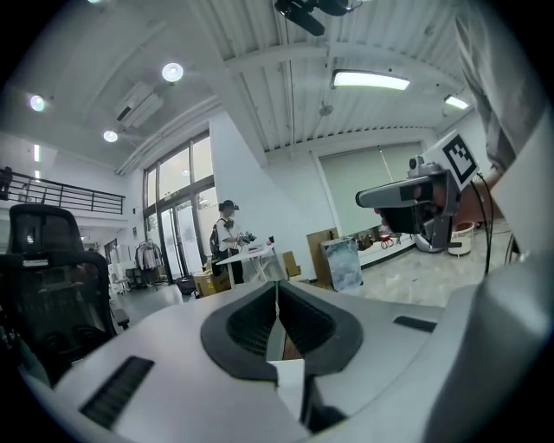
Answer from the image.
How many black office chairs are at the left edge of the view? There is one black office chair.
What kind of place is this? A large indoor workspace
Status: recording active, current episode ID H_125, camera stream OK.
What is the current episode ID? H_125
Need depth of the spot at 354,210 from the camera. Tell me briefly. Close to 2.48 m.
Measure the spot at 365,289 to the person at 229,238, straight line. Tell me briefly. Around 2.17 m.
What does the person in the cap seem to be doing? Standing and working at a table
